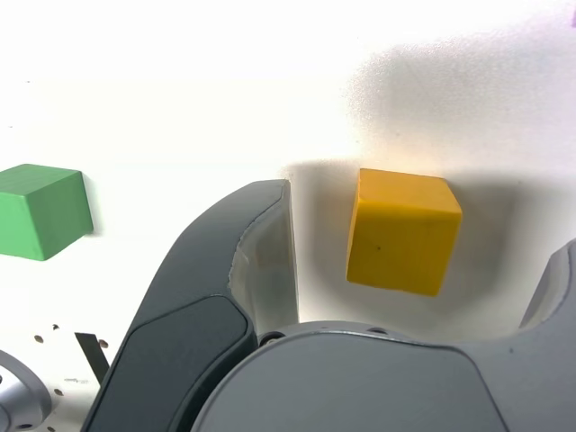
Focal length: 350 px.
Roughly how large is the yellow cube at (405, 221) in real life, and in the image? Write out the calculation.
True size ≈ 5.3 cm
Opposite edges: (395, 289), (413, 175)
Size in the image = √((413 − 395)² + (289 − 175)²) = 115 px
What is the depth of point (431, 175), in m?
0.17
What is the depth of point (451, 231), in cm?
13.6
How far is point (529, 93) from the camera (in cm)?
14.5
